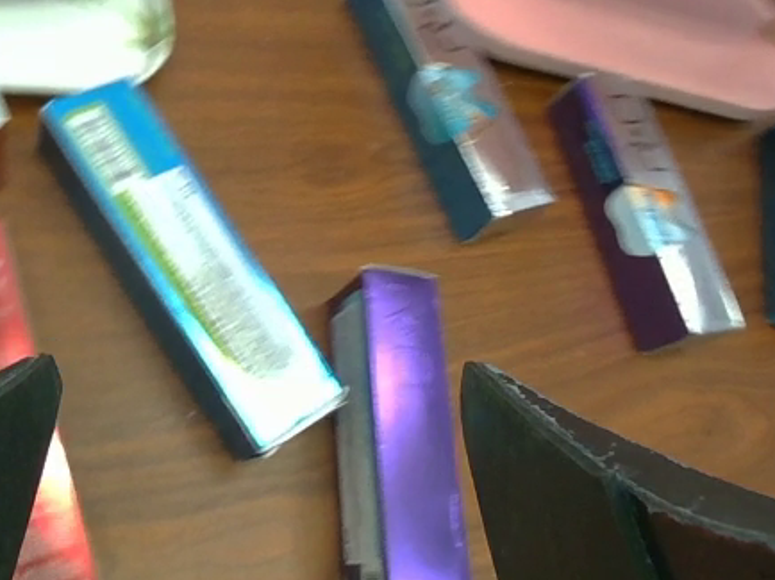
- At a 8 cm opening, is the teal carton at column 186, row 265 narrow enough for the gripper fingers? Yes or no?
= yes
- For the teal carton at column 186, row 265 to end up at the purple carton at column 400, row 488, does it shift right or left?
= right
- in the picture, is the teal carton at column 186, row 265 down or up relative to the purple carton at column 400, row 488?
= up
